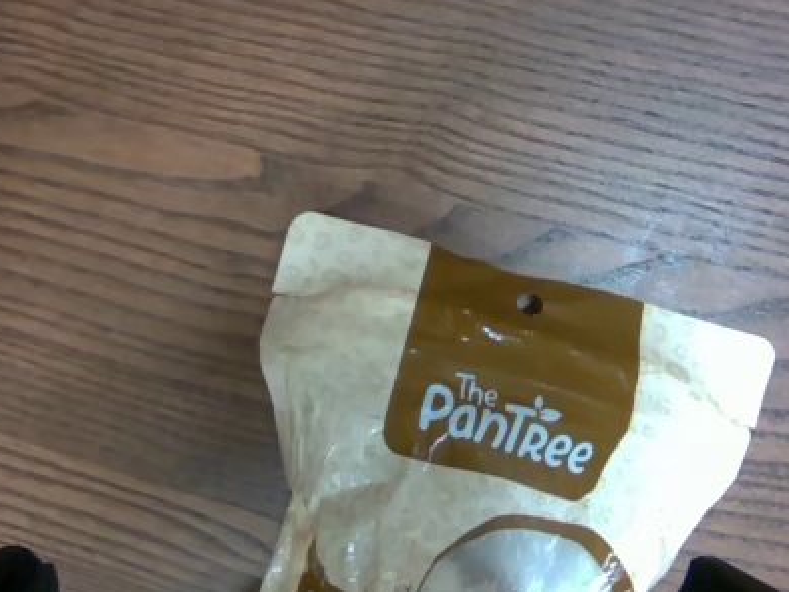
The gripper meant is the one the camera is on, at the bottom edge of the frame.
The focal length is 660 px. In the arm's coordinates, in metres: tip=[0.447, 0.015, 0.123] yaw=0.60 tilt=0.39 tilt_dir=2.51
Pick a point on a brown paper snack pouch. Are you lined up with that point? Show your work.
Brown paper snack pouch: at (520, 411)
Going straight down, the gripper lands at: (398, 449)
Error right in the picture ~ 0.033 m
Error up in the picture ~ 0.010 m
Picture right, in the arm's axes = (cos(yaw), sin(yaw)) = (cos(0.60), sin(0.60)) = (0.825, 0.565)
Picture up, in the arm's axes = (-sin(yaw), cos(yaw)) = (-0.565, 0.825)
Move = error right * picture right + error up * picture up = 0.033 * (0.825, 0.565) + 0.010 * (-0.565, 0.825) = (0.022, 0.027) m
Goal = tip + move = (0.447, 0.015) + (0.022, 0.027) = (0.469, 0.042) m
Distance to move = sqrt(0.022**2 + 0.027**2) = 0.035 m
Lined up (within 0.02 m)? 0.035 >= 0.02, so no
